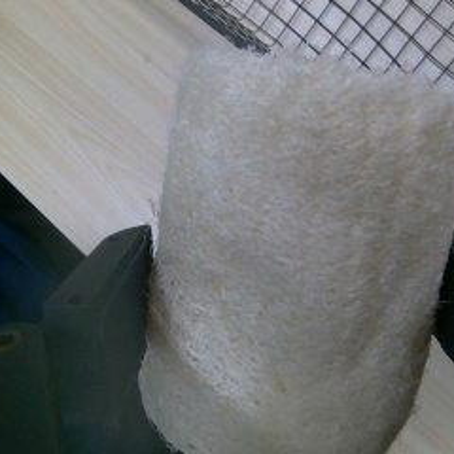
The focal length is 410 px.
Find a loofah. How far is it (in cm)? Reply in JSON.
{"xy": [313, 182], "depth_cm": 6.4}
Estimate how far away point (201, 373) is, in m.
0.077
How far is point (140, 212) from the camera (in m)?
0.299
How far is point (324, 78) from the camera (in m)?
0.061
